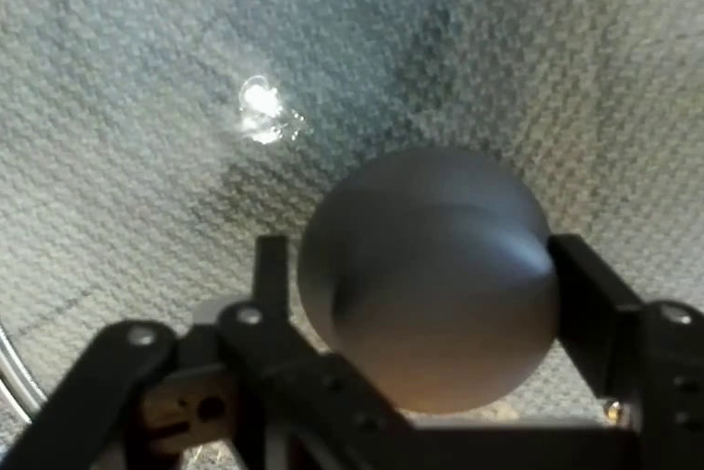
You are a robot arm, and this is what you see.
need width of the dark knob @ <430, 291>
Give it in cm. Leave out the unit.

5.6

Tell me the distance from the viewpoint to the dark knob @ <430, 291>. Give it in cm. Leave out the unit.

14.1

